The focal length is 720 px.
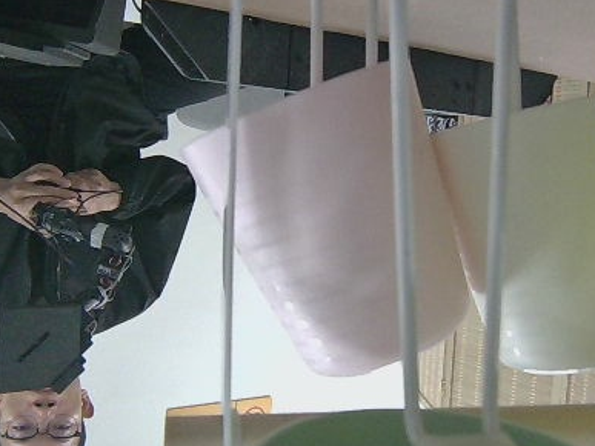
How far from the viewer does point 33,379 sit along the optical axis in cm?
104.0

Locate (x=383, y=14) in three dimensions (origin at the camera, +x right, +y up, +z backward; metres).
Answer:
(0.055, 0.134, -0.457)

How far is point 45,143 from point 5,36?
967 millimetres

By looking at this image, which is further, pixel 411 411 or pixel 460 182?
pixel 460 182

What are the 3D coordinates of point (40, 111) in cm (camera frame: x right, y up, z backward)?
(-46.8, 20.5, -136.2)

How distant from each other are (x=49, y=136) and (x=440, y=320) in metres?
1.298

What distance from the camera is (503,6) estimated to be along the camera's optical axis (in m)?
0.136

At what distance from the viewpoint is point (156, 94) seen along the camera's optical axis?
1.378m

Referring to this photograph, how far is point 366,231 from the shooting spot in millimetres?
194

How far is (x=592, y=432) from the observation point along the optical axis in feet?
0.610

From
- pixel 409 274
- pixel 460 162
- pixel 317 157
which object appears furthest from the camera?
pixel 460 162

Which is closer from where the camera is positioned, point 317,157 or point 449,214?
point 317,157

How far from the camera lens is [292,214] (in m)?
0.195

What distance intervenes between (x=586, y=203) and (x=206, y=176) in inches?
4.33

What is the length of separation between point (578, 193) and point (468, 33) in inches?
12.71

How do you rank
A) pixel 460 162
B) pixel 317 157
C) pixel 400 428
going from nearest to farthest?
pixel 400 428, pixel 317 157, pixel 460 162

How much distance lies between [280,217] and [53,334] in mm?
933

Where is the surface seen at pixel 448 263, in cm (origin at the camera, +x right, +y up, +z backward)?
(4.5, -1.2, -21.2)

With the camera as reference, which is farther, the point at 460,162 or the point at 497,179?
the point at 460,162

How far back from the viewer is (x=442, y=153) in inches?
8.65

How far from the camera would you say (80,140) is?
137.9 cm

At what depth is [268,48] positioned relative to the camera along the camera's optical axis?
0.516 meters

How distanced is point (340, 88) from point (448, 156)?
48mm
